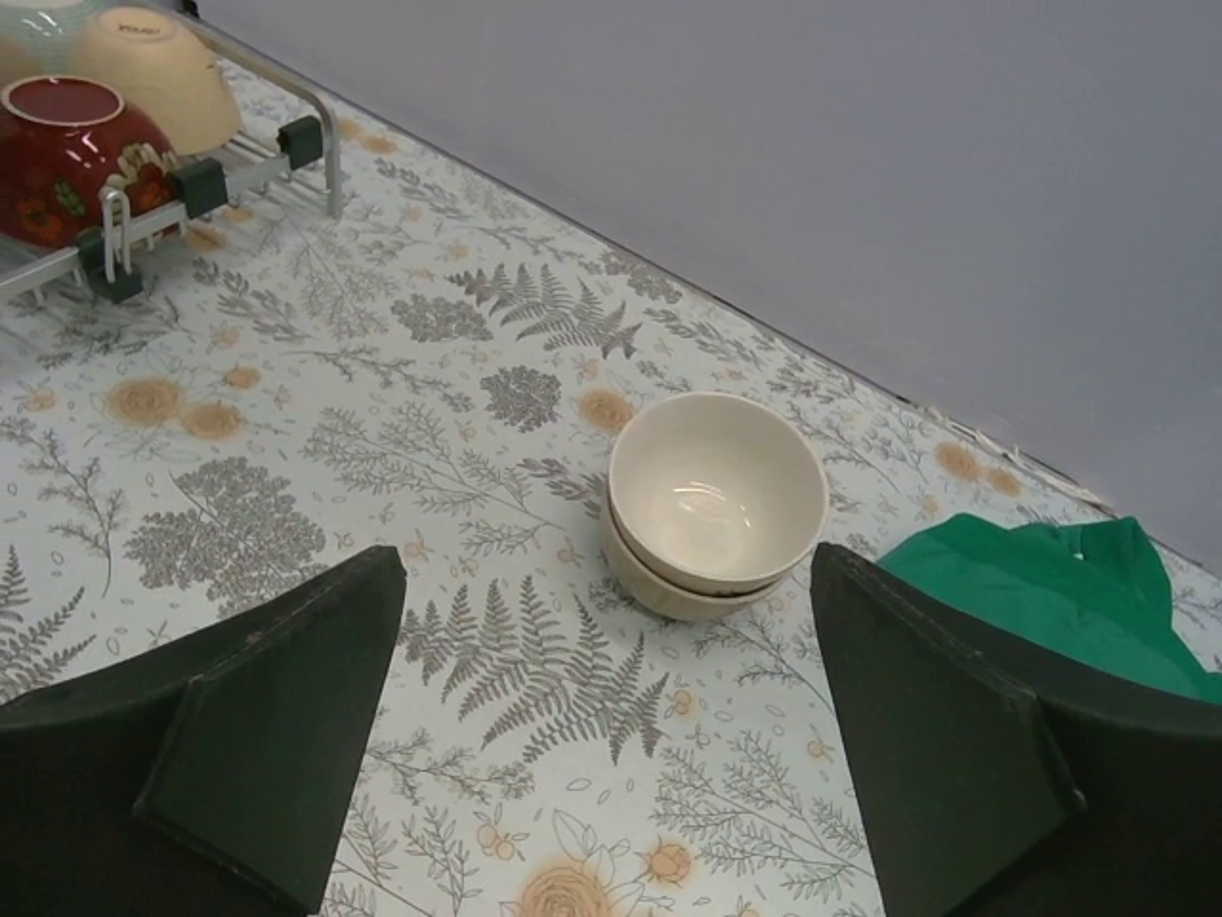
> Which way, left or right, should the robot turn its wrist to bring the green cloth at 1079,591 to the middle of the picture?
right
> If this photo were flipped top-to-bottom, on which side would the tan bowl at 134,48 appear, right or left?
left
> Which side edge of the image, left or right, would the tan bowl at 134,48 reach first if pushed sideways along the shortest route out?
left
